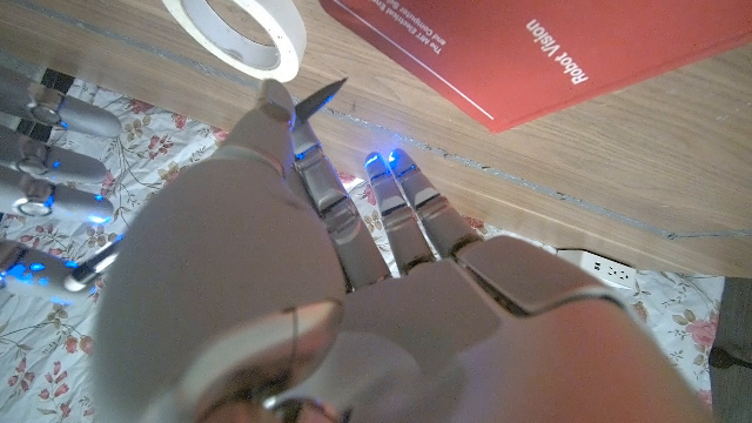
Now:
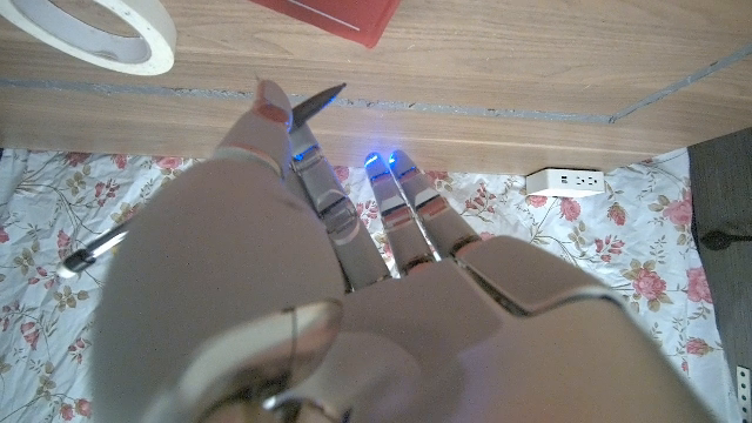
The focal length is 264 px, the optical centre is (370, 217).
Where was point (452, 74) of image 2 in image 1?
[541, 159]
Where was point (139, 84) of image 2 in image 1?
[240, 75]
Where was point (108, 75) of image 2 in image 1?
[216, 61]
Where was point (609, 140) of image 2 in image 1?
[658, 249]
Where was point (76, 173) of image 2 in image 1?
[136, 120]
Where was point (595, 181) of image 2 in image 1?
[626, 276]
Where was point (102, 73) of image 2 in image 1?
[212, 58]
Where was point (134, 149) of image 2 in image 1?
[196, 115]
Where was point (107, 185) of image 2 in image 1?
[162, 140]
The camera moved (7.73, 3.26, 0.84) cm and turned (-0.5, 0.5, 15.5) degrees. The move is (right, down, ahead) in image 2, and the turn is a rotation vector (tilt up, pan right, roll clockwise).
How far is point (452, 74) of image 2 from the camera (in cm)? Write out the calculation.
Match in image 1: (541, 159)
Lens distortion: small, but non-square pixels can throw off triangulation
Estimated depth ~ 29.5 cm
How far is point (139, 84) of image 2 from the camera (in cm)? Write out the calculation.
Match in image 1: (240, 75)
Lens distortion: small, but non-square pixels can throw off triangulation
Estimated depth ~ 32.9 cm
